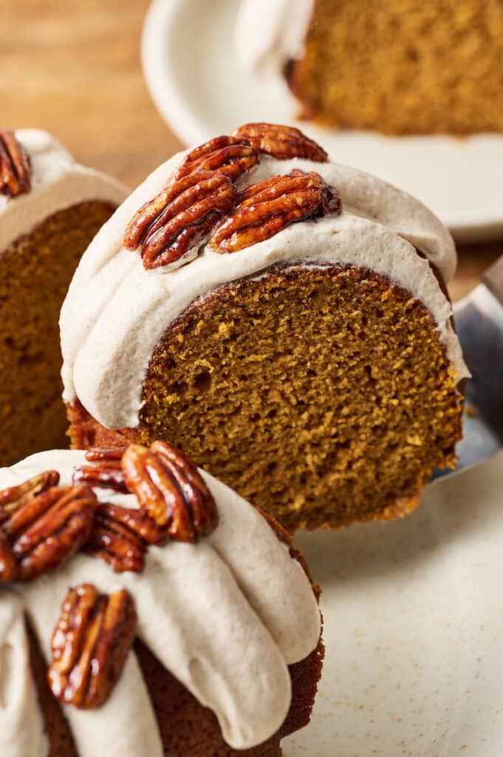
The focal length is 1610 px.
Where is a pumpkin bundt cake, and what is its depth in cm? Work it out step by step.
Position in the image: (272, 329)
Edges: (100, 232), (457, 438)
Apparent size = √((457 - 100)² + (438 - 232)²) = 412 px
Physical size ≈ 9.4 cm
Depth = focal length × physical size / apparent size = 1610 × 9.4 / 412 = 36.7 cm
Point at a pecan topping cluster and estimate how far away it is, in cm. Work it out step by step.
Position in the image: (219, 195)
Edges: (127, 248), (313, 140)
Apparent size = √((313 - 127)² + (248 - 140)²) = 215 px
Physical size ≈ 4.7 cm
Depth = focal length × physical size / apparent size = 1610 × 4.7 / 215 = 35.2 cm
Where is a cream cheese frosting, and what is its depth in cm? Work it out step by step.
Position in the image: (159, 295)
Edges: (63, 332), (438, 219)
Apparent size = √((438 - 63)² + (332 - 219)²) = 392 px
Physical size ≈ 8.8 cm
Depth = focal length × physical size / apparent size = 1610 × 8.8 / 392 = 36.1 cm
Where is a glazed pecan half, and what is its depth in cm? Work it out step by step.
Position in the image: (274, 210)
Edges: (209, 240), (330, 185)
Apparent size = √((330 - 209)² + (240 - 185)²) = 133 px
Physical size ≈ 2.9 cm
Depth = focal length × physical size / apparent size = 1610 × 2.9 / 133 = 35.1 cm
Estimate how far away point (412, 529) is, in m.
0.416
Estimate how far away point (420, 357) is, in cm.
38.2
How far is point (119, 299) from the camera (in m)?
0.354
